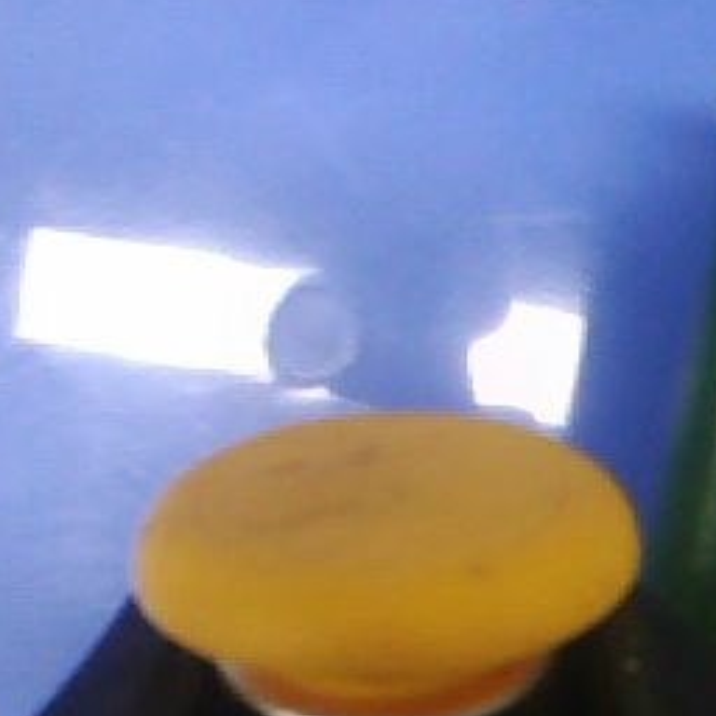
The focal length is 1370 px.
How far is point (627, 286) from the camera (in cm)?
23.3
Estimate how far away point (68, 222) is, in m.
0.237
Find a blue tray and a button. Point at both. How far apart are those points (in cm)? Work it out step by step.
Blue tray: pixel (4, 132), depth: about 23.7 cm
Button: pixel (387, 566), depth: about 10.0 cm
Gap in the image plane: about 8.6 cm
Depth gap = 23.7 - 10.0 = 13.7 cm
Distance = sqrt(gap in the image plane^2 + depth gap^2) = sqrt(8.6^2 + 13.7^2) = 16.2 cm
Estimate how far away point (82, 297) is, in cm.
23.7
